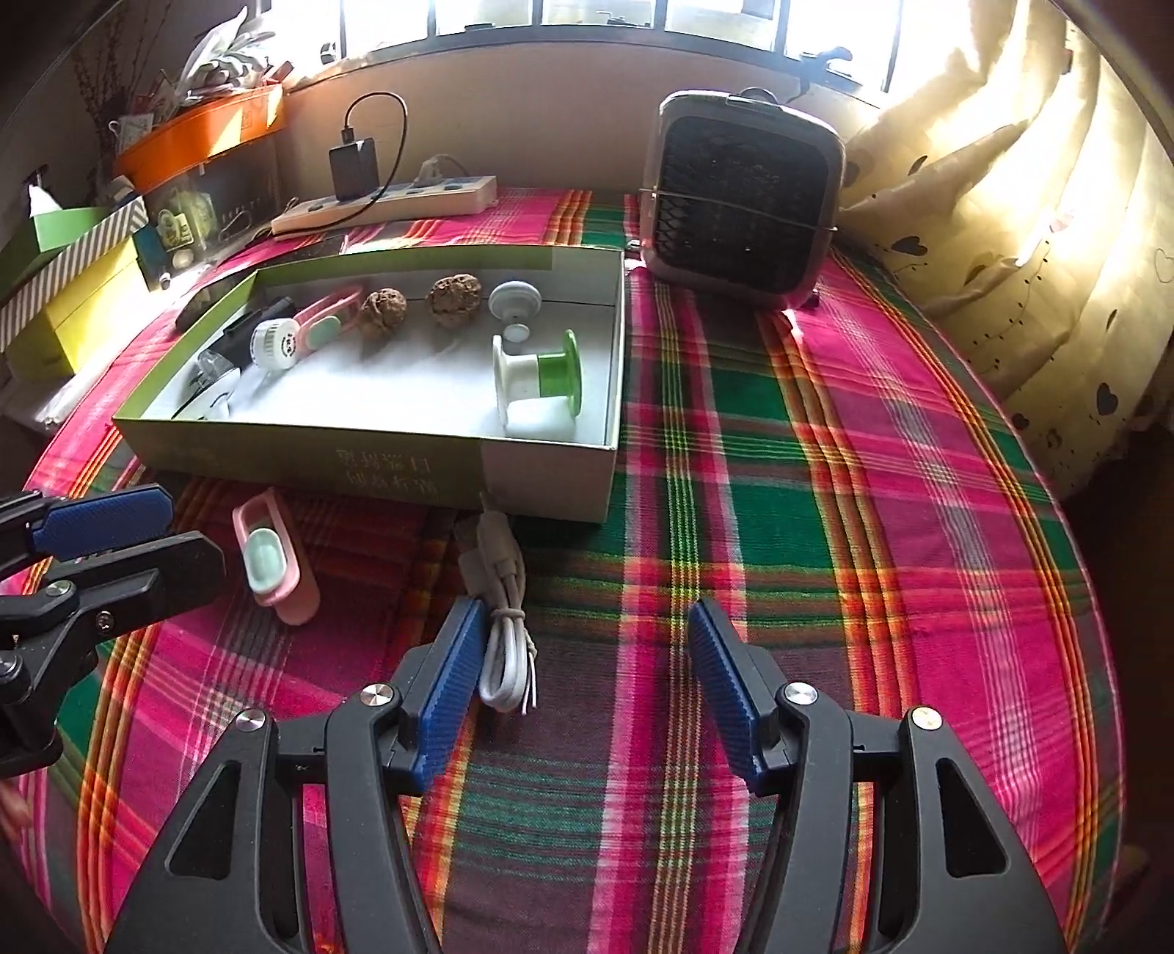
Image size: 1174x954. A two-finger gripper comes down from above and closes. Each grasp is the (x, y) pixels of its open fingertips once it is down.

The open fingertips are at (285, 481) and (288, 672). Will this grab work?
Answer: No

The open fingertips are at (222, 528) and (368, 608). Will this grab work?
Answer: Yes

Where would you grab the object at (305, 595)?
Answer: [[238, 594], [334, 536]]

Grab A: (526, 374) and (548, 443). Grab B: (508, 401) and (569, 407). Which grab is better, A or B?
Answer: A

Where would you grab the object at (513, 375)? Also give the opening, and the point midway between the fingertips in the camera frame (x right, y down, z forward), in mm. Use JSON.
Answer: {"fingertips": [[474, 399], [605, 409]], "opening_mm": 51, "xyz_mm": [-17, -34, 172]}

